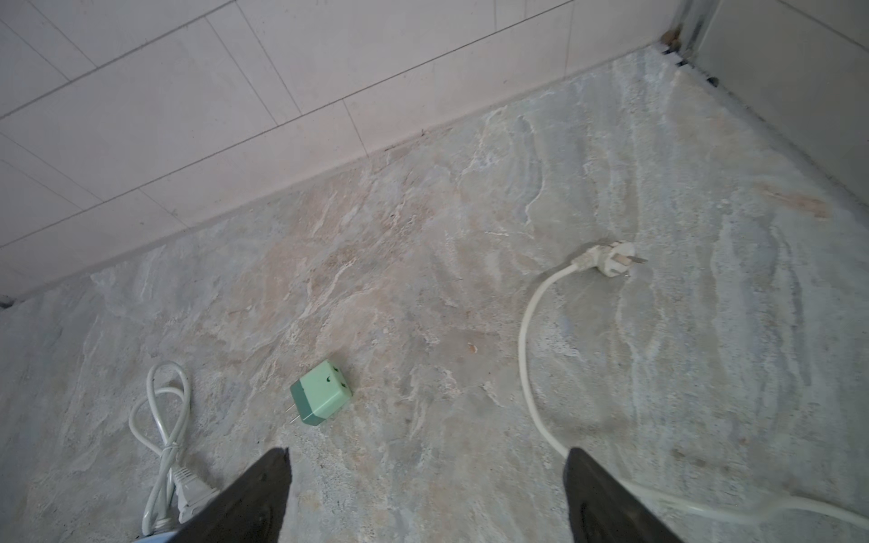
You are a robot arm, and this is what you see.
<question>Which way should I jog the tool to line it up with the white plug at pixel (611, 258), left or right?</question>
<answer>Right!</answer>
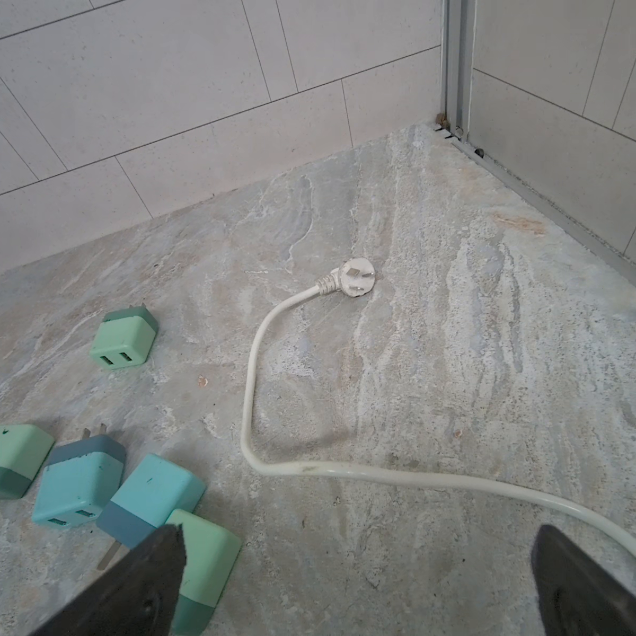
<question>Which way should I jog the tool to line it up with the plug at pixel (356, 277), left or right?</question>
<answer>Right!</answer>
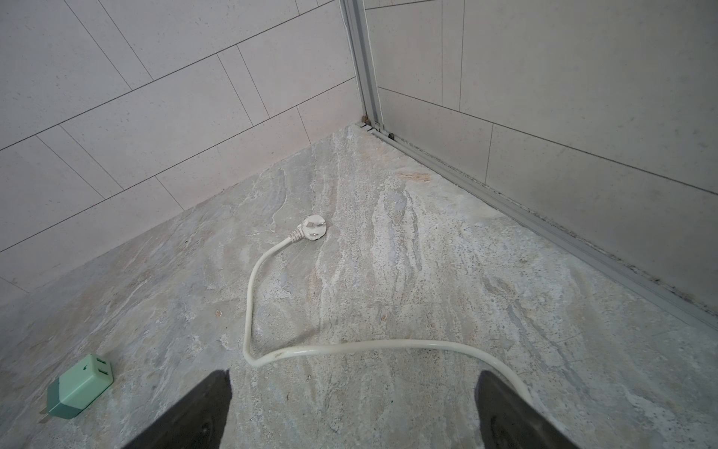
<question>Which way should I jog the tool to line it up with the white plug at pixel (313, 230), left or right?</question>
<answer>Left!</answer>
